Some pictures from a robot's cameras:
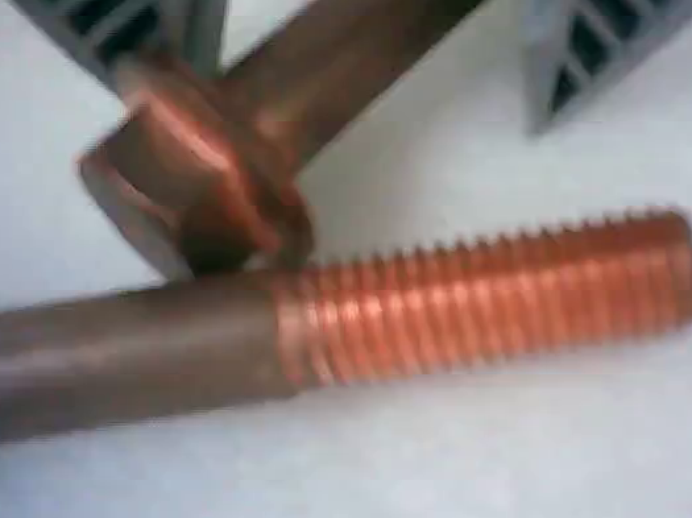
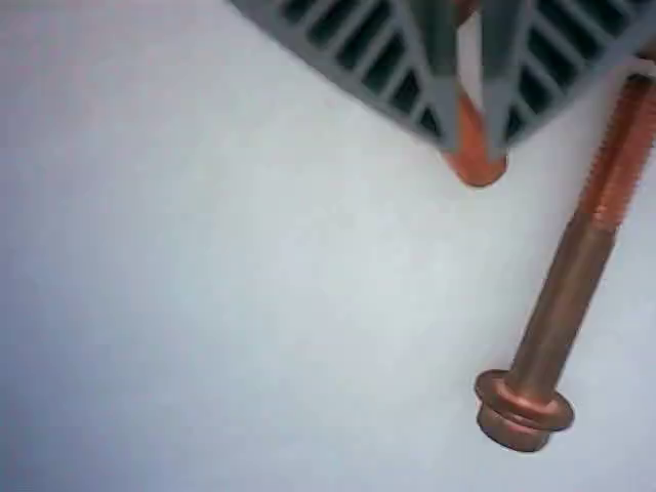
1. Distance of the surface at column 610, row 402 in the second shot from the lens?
13.9 cm
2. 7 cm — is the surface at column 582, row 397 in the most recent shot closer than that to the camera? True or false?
false
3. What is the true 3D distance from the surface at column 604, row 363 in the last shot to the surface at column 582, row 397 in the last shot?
1.3 cm
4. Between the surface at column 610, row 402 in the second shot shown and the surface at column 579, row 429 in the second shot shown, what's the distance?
1.3 cm
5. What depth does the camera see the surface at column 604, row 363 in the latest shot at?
14.4 cm
